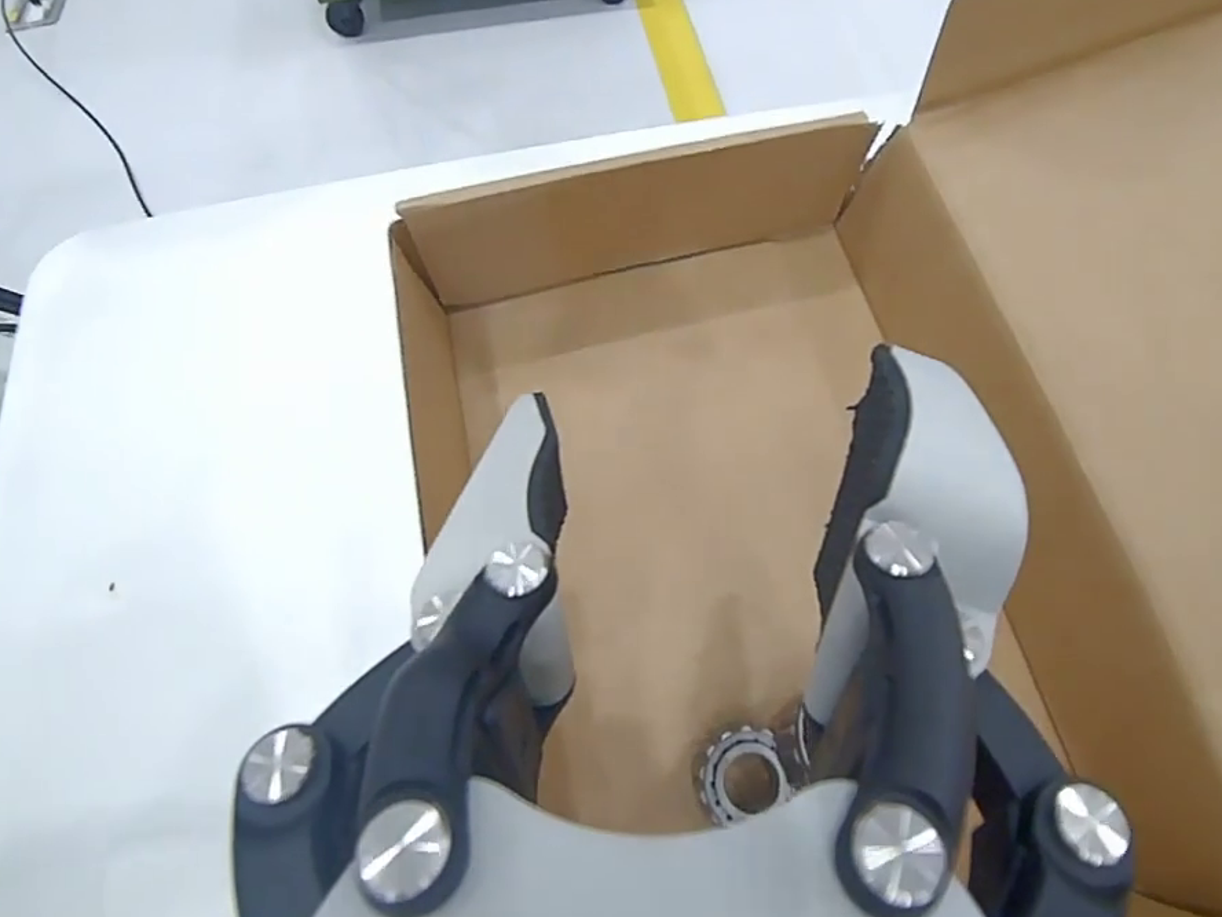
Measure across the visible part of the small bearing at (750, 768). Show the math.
Actual size ≈ 3.0 cm
Opposite edges: (698, 787), (782, 758)
Size in the image = √((782 - 698)² + (787 - 758)²) = 89 px
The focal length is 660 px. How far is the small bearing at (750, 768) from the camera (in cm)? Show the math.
Distance = focal length × actual size / size in the image = 660 × 3.0 / 89 = 22.2 cm
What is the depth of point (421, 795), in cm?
6.1
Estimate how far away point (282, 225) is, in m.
0.34
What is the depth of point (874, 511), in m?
0.09
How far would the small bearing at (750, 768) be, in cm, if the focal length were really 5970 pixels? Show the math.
Distance = focal length × actual size / size in the image = 5970 × 3.0 / 89 = 201.2 cm
